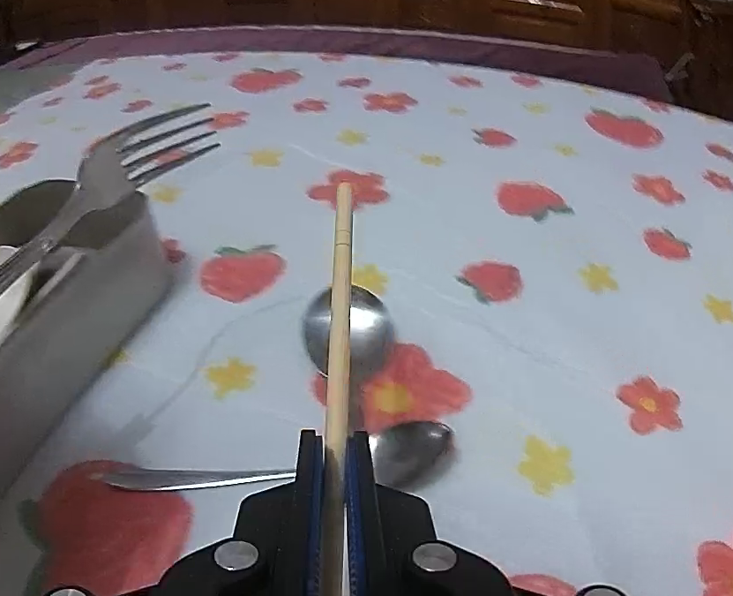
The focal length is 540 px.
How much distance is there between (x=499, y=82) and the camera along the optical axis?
0.546 m

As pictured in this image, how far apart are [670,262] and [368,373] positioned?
0.212 meters

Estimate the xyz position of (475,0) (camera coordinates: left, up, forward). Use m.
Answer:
(-0.254, 0.668, 1.078)

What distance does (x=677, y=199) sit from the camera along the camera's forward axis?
0.368 meters

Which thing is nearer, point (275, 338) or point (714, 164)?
point (275, 338)

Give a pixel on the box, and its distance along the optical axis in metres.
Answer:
(71,355), 0.230 metres

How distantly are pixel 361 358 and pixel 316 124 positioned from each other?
286 mm

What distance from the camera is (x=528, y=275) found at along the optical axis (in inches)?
11.91

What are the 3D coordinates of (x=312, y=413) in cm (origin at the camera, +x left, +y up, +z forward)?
(2.3, -5.1, 23.5)

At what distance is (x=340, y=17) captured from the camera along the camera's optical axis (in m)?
1.200

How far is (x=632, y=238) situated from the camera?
1.079 ft

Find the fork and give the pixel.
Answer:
(151, 144)

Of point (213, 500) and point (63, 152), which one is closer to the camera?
point (213, 500)

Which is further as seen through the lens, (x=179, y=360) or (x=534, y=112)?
(x=534, y=112)

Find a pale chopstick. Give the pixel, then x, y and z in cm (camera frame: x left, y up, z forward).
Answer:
(339,284), at (0.8, 0.4, 16.1)

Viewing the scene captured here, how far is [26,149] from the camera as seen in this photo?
1.600ft

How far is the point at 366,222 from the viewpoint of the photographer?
1.131 ft

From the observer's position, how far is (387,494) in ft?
0.329

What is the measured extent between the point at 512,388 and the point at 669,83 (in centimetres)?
97.2

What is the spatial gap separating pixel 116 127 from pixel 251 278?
31.8 cm
